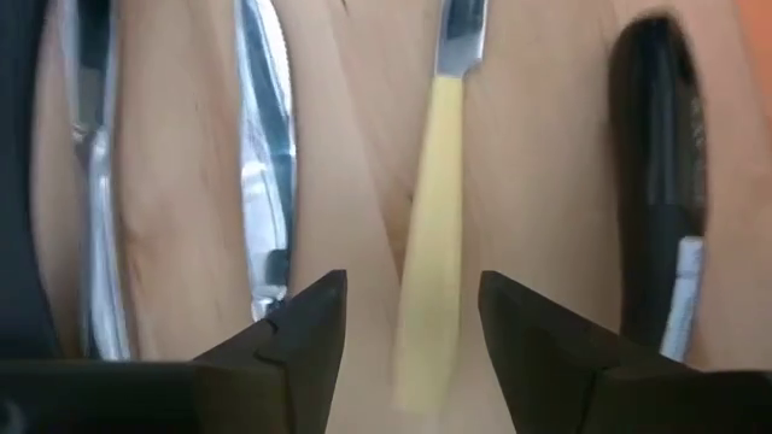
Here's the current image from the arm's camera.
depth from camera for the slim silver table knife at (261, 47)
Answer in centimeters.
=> 13.2 cm
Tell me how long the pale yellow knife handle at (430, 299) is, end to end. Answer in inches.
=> 4.5 in
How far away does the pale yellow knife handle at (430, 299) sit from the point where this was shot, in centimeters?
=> 13.1 cm
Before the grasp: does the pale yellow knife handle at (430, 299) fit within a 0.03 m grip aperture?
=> yes
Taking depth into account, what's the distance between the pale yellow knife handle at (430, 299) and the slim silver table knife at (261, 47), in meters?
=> 0.103 m
